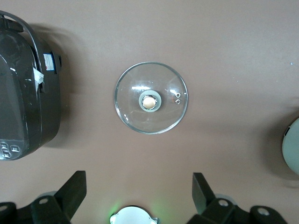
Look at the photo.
I'd like the distance from the camera to the lid at [150, 97]. Use cm. Answer in JSON. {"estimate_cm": 53.5}
Kindly provide the distance between the surface at [127, 39] and the lid at [150, 97]. Use cm. Answer in JSON. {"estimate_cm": 19.6}
What's the z-distance of the big black rice cooker at [23, 103] from the camera? Use cm. Answer in JSON. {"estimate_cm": 43.0}
